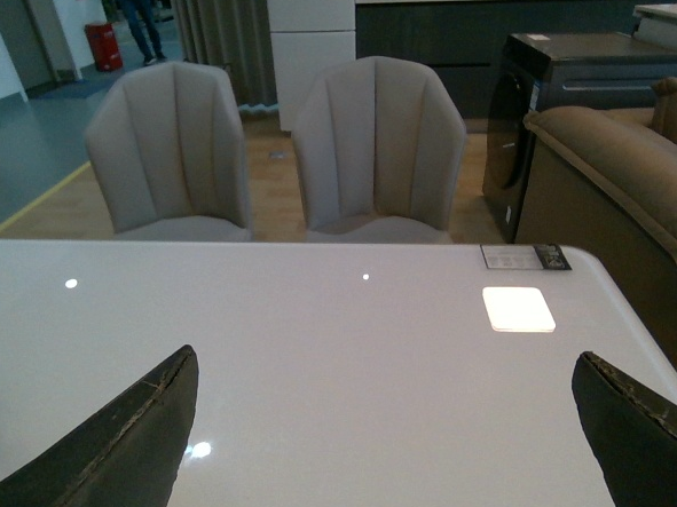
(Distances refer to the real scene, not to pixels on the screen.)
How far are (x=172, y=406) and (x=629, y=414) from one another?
84mm

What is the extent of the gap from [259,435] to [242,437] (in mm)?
19

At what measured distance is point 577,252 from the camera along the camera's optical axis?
0.800m

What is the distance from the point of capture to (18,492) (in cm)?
6.1

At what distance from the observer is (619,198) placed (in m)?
1.160

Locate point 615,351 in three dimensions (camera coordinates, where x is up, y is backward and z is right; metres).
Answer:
(-0.131, -0.593, 0.369)

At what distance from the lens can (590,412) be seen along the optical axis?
9.1 centimetres

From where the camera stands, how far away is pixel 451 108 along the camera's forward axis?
1.166 meters

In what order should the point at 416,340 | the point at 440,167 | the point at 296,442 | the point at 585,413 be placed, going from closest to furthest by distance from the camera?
the point at 585,413 < the point at 296,442 < the point at 416,340 < the point at 440,167

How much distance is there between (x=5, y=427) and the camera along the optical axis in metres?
0.506

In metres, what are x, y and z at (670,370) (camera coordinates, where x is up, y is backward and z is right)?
(-0.148, -0.561, 0.421)

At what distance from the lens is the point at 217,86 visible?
4.050 ft

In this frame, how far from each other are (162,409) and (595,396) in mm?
85

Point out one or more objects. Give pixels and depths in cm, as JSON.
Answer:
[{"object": "label", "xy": [524, 255], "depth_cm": 78.5}]

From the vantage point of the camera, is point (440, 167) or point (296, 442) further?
point (440, 167)

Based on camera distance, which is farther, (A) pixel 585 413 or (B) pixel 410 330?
(B) pixel 410 330

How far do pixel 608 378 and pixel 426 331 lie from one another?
0.557 m

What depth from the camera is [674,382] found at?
0.544m
